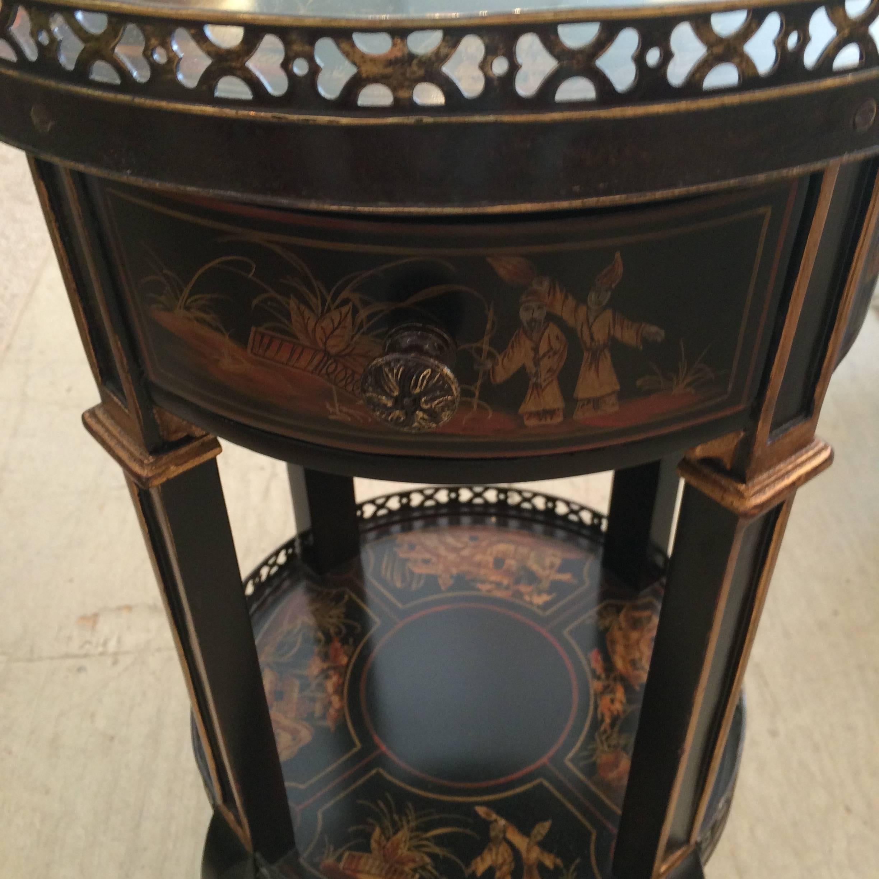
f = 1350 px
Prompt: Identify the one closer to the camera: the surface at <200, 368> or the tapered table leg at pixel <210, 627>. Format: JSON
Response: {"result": "surface at <200, 368>"}

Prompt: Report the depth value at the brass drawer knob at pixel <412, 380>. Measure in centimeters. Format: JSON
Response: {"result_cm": 56.2}

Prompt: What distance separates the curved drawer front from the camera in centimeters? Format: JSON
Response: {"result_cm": 55.9}

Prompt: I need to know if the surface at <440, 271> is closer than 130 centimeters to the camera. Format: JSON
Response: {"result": true}

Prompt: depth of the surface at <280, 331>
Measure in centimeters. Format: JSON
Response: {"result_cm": 59.0}

